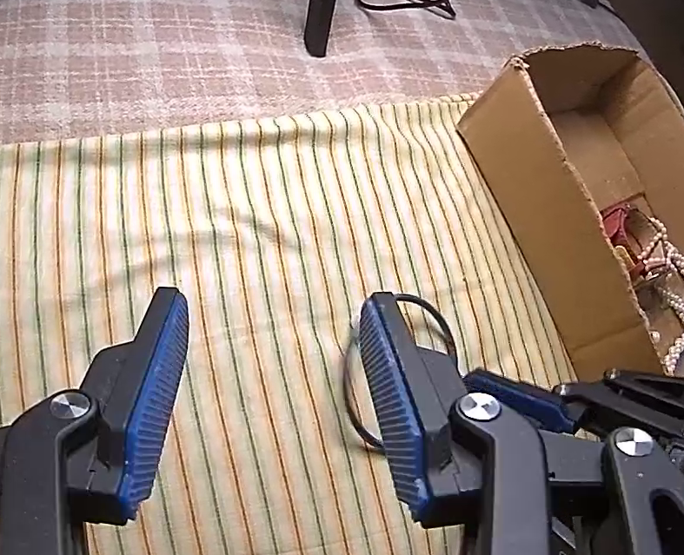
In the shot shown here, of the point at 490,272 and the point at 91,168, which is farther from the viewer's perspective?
the point at 490,272

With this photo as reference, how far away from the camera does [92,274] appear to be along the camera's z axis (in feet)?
0.645

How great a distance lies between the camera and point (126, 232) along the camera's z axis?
0.208m

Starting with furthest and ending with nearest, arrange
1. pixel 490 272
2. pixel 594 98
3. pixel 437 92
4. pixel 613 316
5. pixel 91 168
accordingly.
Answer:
pixel 594 98 → pixel 437 92 → pixel 490 272 → pixel 613 316 → pixel 91 168

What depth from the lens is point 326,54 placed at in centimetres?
30.1

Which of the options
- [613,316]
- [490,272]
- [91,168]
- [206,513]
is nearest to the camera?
[206,513]

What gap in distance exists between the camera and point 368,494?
0.213 meters

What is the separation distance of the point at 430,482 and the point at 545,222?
22.3cm

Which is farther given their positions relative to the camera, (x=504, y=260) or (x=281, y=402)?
(x=504, y=260)

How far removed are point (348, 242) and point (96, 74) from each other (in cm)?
14.8

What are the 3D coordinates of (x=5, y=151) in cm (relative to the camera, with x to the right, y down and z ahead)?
(-14.4, -4.9, 19.3)

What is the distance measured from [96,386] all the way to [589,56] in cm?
34.1

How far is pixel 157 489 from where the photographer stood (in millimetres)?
181

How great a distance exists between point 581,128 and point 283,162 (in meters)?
0.237

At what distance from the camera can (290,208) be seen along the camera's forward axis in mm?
243

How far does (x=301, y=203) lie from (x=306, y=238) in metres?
0.017

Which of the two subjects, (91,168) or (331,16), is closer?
(91,168)

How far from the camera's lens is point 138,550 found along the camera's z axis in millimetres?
170

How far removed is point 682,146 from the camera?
0.331 m

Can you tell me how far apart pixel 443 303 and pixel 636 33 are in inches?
60.82

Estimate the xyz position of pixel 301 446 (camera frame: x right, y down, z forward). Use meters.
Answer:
(-0.015, 0.069, 0.208)

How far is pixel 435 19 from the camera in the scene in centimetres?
35.2

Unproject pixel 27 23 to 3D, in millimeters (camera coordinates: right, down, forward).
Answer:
(-163, -127, 220)
